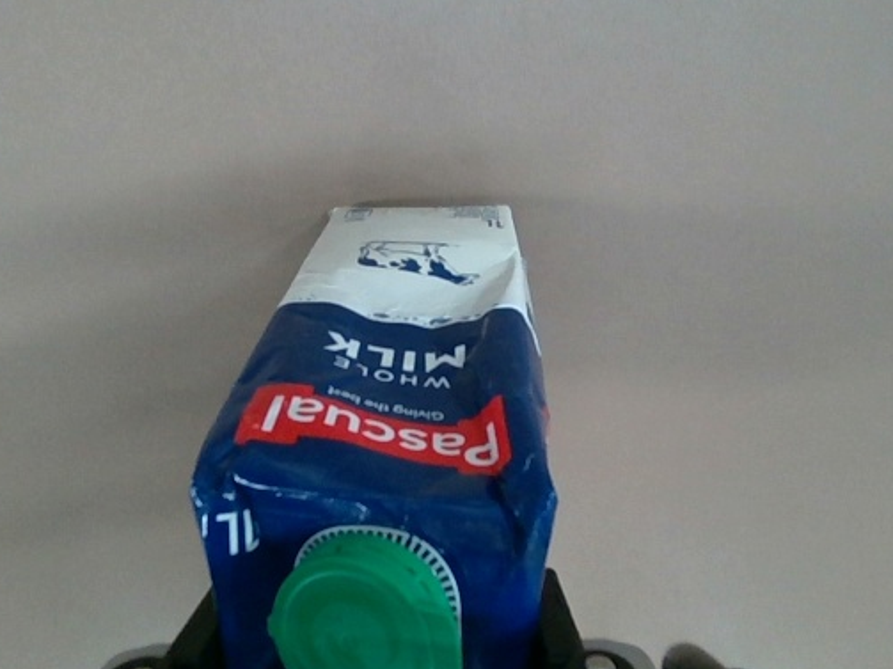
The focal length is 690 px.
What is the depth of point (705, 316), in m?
0.314
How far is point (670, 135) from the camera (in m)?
0.281
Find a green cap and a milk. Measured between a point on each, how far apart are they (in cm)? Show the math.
Green cap: pixel (370, 629), depth ≈ 11.1 cm
Milk: pixel (391, 504), depth ≈ 11.0 cm
Difference in the image plane ≈ 2.1 cm
Depth difference = 11.1 - 11.0 = 0.1 cm
Straight-line distance = √(difference in the image plane² + depth difference²) = √(2.1² + 0.1²) = 2.1 cm
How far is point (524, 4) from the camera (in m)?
0.261
